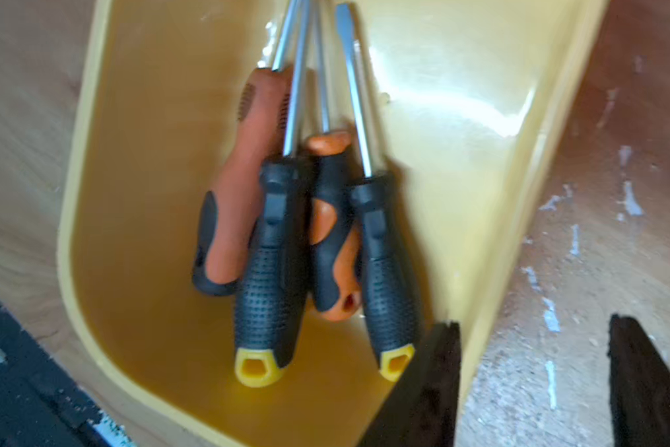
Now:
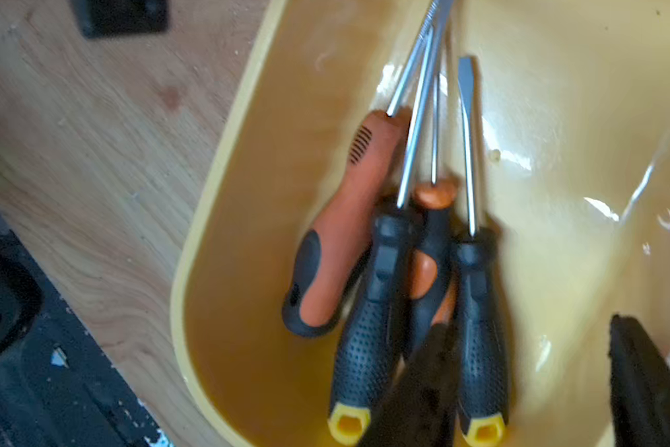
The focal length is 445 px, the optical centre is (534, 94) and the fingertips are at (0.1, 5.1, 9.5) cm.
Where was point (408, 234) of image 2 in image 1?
[294, 180]
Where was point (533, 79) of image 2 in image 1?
[414, 18]
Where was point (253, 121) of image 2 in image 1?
[111, 79]
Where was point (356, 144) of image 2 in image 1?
[243, 101]
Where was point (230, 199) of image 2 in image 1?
[103, 162]
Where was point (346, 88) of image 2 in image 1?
[230, 50]
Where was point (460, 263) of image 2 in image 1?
[356, 204]
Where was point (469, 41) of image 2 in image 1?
out of view
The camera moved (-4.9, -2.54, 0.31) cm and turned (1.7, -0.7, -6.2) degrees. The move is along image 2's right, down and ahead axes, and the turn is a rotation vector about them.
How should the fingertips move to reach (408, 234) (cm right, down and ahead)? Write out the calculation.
In image 1: (294, 180)
Lens distortion: small
With the camera's turn undone = (294, 180) rotated by (-1.7, 0.7, 6.2) degrees = (291, 167)
Disparity in x = 291 − 408 = -117 px
Pixels from centre = 291 − 534 = -243 px
Depth = (focal length × move right − pixels from centre × move ahead) / disparity = (445 × (-4.9) − (-243) × 0.31) / (-117) = (-2180.5 − (-75.33)) / (-117) = -2105.17 / (-117) = 18.0 cm
Right of the camera ≈ -5.1 cm
Down from the camera ≈ 5.2 cm
From the fingertips = (right, down, depth) − fingertips = (-5.1, 5.2, 18.0) − (0.1, 5.1, 9.5) = (-5.2, 0.1, 8.5) cm
Between the fingers? no
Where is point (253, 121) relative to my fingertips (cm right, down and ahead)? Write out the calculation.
In image 1: (111, 79)
Lens distortion: small
With the camera's turn undone = (111, 79) rotated by (-1.7, 0.7, 6.2) degrees = (125, 48)
Disparity in x = 125 − 253 = -128 px
Pixels from centre = 125 − 534 = -409 px
Depth = (focal length × move right − pixels from centre × move ahead) / disparity = (445 × (-4.9) − (-409) × 0.31) / (-128) = (-2180.5 − (-126.79)) / (-128) = -2053.71 / (-128) = 16.0 cm
Right of the camera = (x − centre x) × depth / focal length = (253 − 534) × 16.0 / 445 = -10.1 cm
Down from the camera = (y − centre y) × depth / focal length = (121 − 94) × 16.0 / 445 = 1.0 cm
From the fingertips = (right, down, depth) − fingertips = (-10.1, 1.0, 16.0) − (0.1, 5.1, 9.5) = (-10.2, -4.1, 6.5) cm
Between the fingers? no
